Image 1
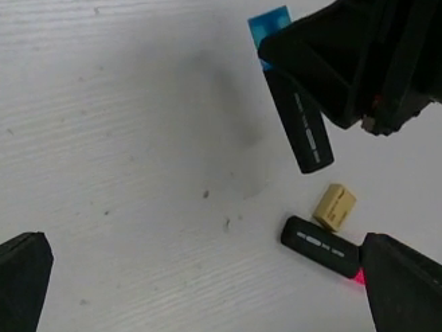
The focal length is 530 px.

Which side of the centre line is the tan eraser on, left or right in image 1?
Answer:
right
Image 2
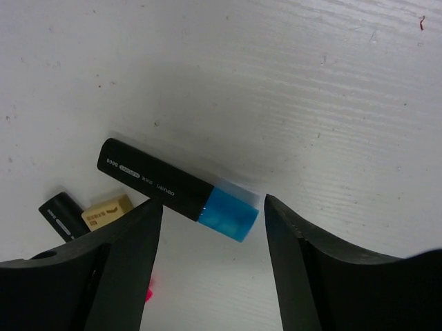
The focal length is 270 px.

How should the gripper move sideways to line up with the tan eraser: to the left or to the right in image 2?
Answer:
left
